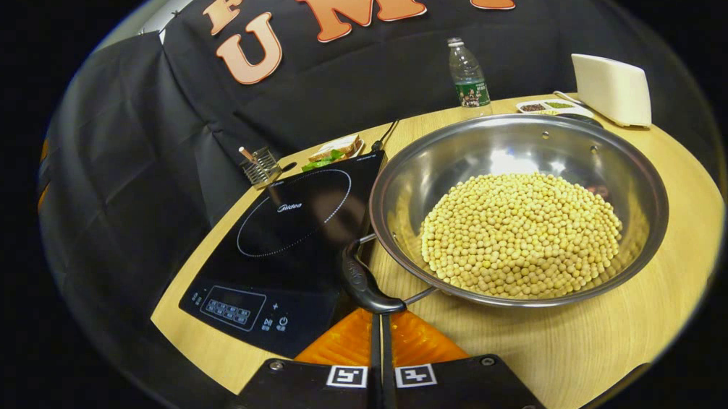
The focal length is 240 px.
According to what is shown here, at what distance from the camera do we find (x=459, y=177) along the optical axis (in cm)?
26.0

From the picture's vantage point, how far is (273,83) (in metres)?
0.667

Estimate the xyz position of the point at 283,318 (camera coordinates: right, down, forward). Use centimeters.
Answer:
(-6.8, 10.6, 16.2)

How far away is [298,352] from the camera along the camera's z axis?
0.427 ft

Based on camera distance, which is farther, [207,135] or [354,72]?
[207,135]

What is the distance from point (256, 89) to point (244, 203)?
0.493 m

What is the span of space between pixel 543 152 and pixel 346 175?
26.9cm

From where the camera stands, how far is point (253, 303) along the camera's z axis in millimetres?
187

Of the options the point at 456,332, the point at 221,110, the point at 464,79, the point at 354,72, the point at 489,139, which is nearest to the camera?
the point at 456,332

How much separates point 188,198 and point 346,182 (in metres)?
0.891

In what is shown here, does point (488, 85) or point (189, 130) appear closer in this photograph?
point (488, 85)

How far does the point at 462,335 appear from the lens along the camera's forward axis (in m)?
0.137

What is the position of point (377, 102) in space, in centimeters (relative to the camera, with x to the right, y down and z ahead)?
(3.9, -36.1, 66.4)

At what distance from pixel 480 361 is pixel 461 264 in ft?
0.406

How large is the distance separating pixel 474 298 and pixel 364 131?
661mm

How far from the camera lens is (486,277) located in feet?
0.512

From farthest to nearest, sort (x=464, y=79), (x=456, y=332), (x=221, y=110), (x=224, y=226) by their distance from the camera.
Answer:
(x=221, y=110), (x=224, y=226), (x=464, y=79), (x=456, y=332)

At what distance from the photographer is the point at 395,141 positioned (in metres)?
0.515

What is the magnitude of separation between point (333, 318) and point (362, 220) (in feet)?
0.381

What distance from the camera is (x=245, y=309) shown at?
18.3 cm

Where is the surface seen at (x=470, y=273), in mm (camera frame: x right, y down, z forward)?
(86, 64, 167)

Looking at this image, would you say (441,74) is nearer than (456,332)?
No

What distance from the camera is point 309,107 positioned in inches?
28.30
